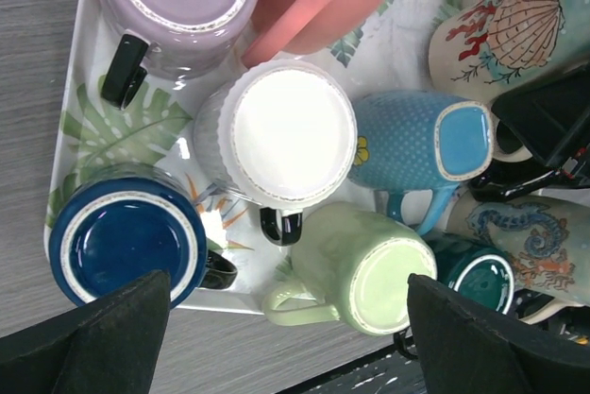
Which way does the mug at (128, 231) travel if it's shoved inward, toward the photo's middle, right or left? -> Right.
With col = 1 - int(2 * x / width), which index would the mug get, column 1 or column 0? -> Column 1.
